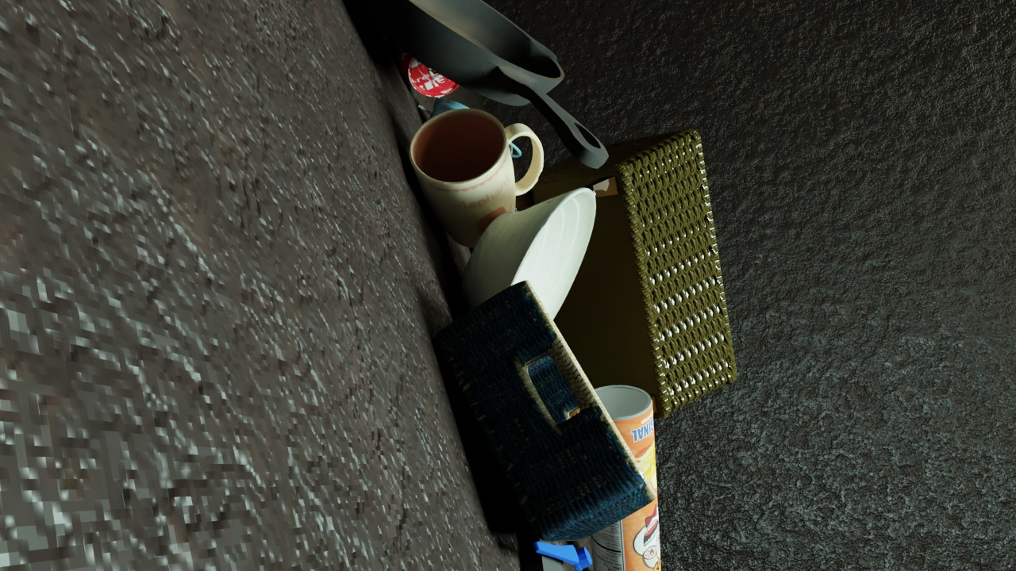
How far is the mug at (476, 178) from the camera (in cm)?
63.1
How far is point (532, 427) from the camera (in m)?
0.467
